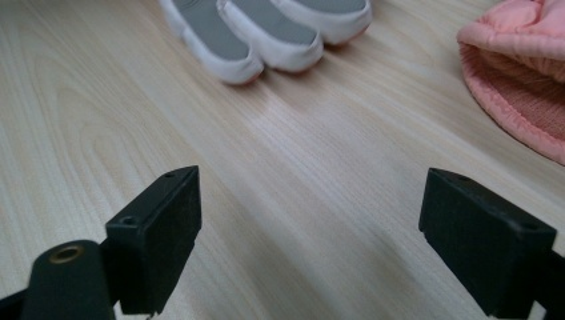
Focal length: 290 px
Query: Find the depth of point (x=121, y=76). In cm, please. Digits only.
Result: 17.8
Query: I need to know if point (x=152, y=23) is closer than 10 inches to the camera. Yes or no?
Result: Yes.
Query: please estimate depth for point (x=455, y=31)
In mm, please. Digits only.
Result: 175
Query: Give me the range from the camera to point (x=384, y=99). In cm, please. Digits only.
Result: 15.4
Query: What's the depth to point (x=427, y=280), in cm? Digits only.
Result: 11.1
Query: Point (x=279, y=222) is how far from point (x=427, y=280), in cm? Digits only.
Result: 6.2
